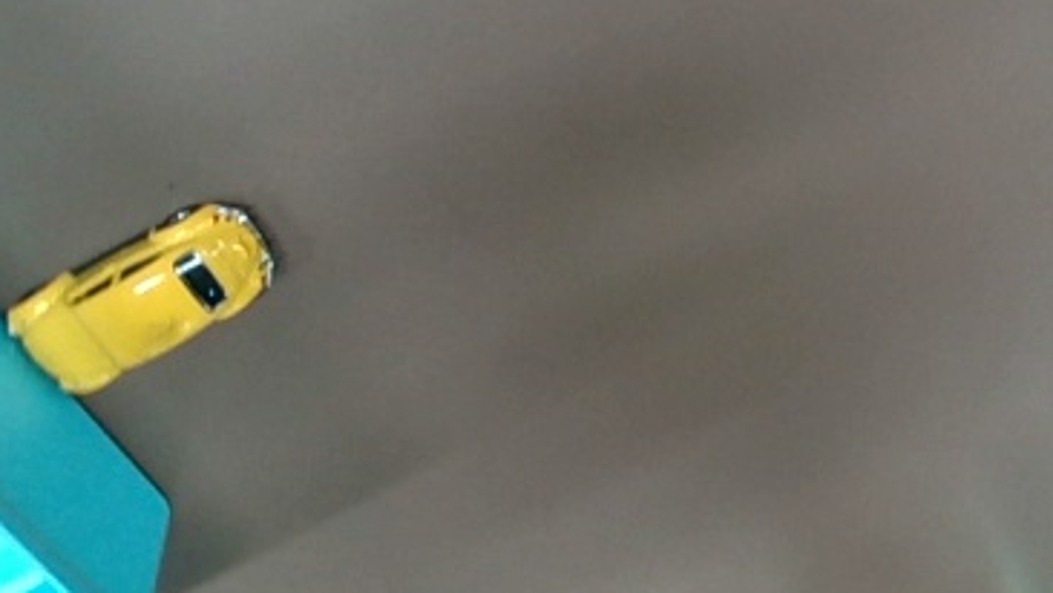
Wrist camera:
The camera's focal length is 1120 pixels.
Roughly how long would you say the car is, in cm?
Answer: 11.0
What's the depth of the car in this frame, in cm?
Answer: 44.6
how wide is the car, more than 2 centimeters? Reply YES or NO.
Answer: YES
